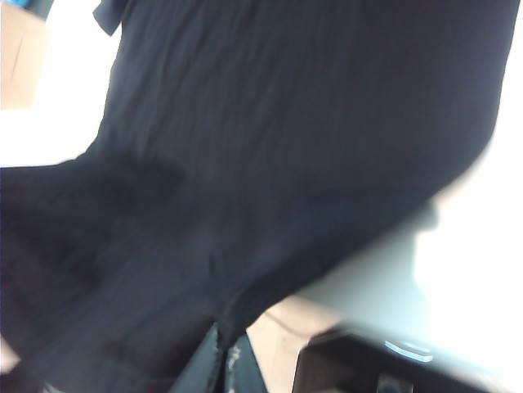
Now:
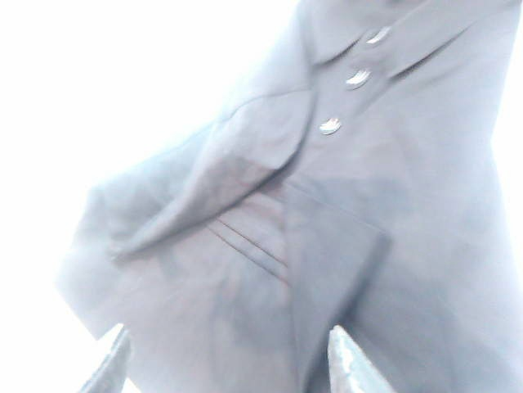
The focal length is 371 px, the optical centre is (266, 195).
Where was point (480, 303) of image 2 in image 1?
out of view
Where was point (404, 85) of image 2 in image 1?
out of view
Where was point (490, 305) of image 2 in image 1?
out of view
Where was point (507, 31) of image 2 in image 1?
out of view
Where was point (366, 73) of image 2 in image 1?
out of view
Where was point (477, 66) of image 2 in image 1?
out of view
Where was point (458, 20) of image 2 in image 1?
out of view
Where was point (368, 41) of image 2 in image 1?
out of view
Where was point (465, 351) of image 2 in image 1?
out of view
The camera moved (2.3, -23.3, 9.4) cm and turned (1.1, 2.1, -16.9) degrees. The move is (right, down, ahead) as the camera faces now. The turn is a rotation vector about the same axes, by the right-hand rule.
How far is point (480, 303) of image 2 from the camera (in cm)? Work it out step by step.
Same point in image 1: out of view, so can't triangulate
Estimated depth ~ 21.5 cm
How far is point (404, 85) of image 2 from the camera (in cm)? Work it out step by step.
Same point in image 1: out of view, so can't triangulate
Estimated depth ~ 29.3 cm
